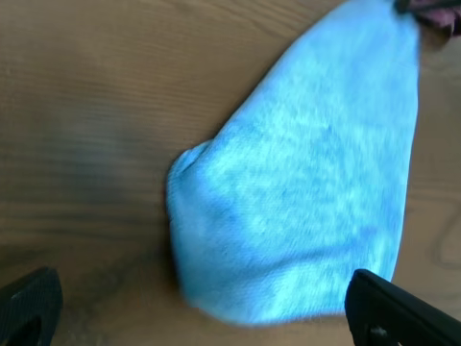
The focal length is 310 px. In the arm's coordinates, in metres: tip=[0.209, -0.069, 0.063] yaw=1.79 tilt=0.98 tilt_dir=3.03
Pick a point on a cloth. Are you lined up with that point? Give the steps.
Cloth: pixel (287, 190)
Spot straight below the gripper: (132, 298)
Offset right in the picture ~ 0.103 m
Offset up in the picture ~ 0.074 m
Picture right, in the arm's axes = (cos(yaw), sin(yaw)) = (cos(1.79), sin(1.79)) = (-0.217, 0.976)
Picture up, in the arm's axes = (-sin(yaw), cos(yaw)) = (-0.976, -0.217)
Move = offset right * picture right + offset up * picture up = 0.103 * (-0.217, 0.976) + 0.074 * (-0.976, -0.217) = (-0.095, 0.084) m
New position = tip + move = (0.209, -0.069) + (-0.095, 0.084) = (0.114, 0.015) m
Length of the move = sqrt((-0.095)**2 + 0.084**2) = 0.127 m
Lined up (within 0.02 m)? 0.127 >= 0.02, so no
